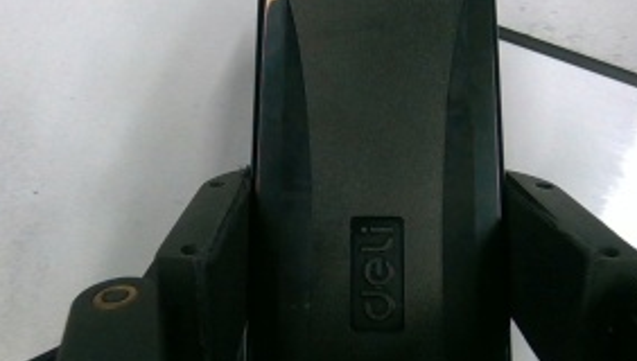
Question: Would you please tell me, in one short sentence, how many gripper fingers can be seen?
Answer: There are two gripper fingers in view.

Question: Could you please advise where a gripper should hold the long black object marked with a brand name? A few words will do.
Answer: By its long, straight sides

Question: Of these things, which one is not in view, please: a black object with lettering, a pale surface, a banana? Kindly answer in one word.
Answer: Banana

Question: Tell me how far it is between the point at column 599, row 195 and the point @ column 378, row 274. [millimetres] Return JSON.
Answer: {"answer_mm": 71}

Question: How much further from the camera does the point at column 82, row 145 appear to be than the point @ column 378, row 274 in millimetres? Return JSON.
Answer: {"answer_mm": 64}

